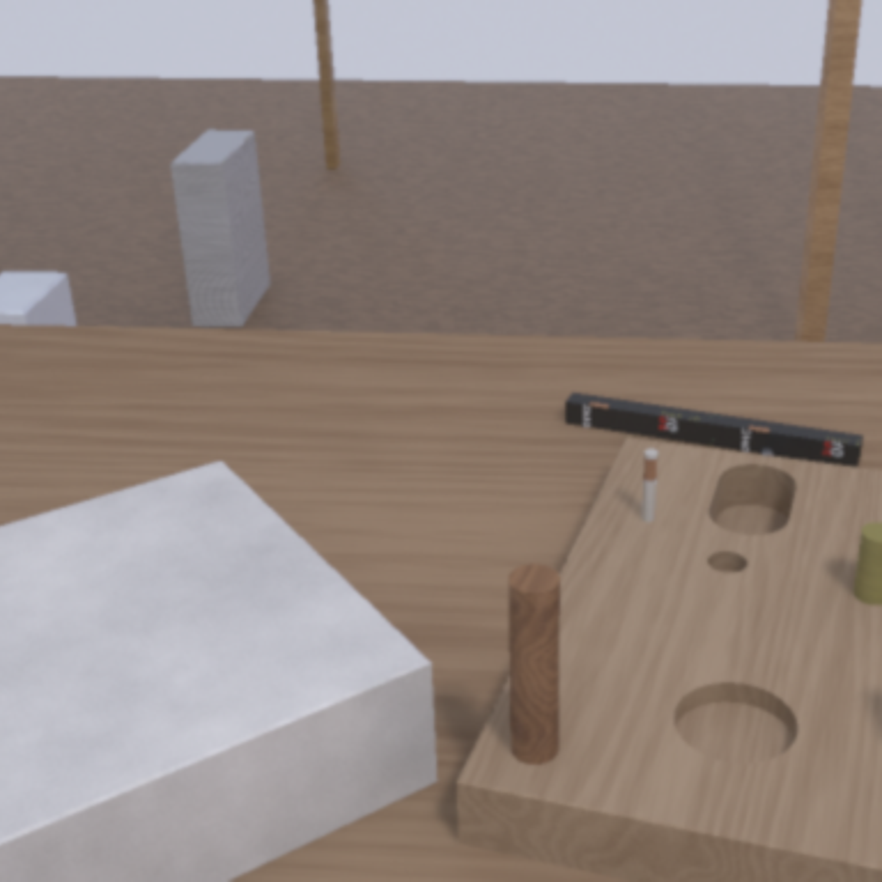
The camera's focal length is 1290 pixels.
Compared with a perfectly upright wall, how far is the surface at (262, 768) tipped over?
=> Around 0°.
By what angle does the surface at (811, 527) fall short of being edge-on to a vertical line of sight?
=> Around 90°.
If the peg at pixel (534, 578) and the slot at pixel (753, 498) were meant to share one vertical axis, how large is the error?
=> Around 16.3 centimeters.
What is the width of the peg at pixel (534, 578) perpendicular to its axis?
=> Around 1.4 centimeters.
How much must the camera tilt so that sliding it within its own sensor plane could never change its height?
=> Around 62°.
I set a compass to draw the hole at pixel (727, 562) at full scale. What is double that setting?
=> Around 1.4 centimeters.
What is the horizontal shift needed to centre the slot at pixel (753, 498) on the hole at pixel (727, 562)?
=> Around 4.7 centimeters.
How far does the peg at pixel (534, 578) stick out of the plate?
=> Around 5.8 centimeters.
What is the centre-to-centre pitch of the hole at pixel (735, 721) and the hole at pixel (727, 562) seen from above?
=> Around 8.5 centimeters.
